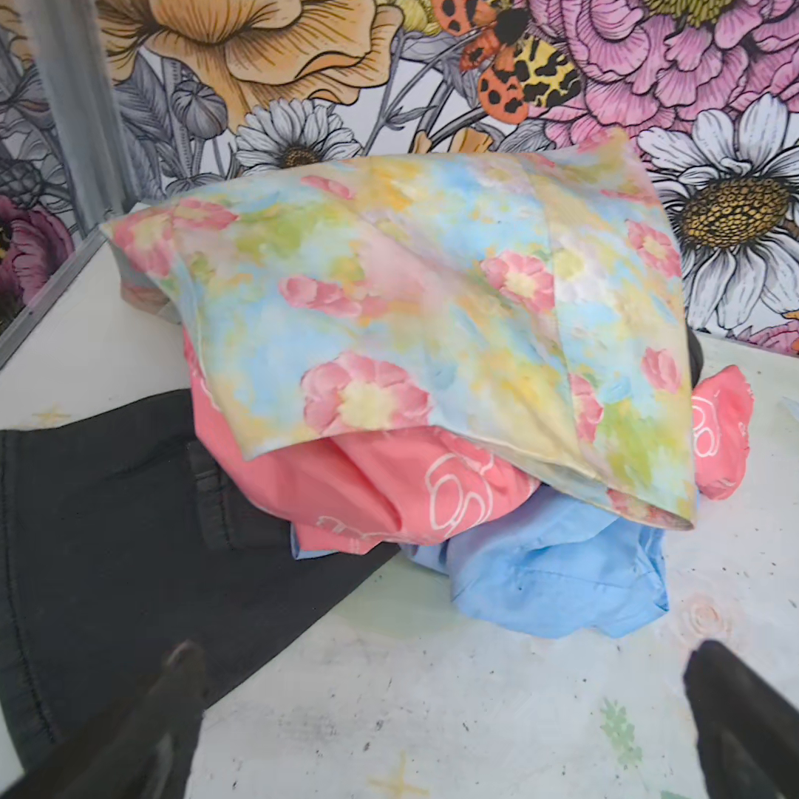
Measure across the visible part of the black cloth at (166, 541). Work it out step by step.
Real size ≈ 19.0 cm
Endpoints: (119, 408), (222, 695)
Size in pixels = √((222 − 119)² + (695 − 408)²) = 305 px
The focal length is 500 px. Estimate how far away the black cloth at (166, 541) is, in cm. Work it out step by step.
Depth = focal length × real size / size in pixels = 500 × 19.0 / 305 = 31.1 cm
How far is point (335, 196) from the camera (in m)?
0.283
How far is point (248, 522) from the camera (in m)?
0.306
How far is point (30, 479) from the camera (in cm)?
31.2
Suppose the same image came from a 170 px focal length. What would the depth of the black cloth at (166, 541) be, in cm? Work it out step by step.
Depth = focal length × real size / size in pixels = 170 × 19.0 / 305 = 10.6 cm
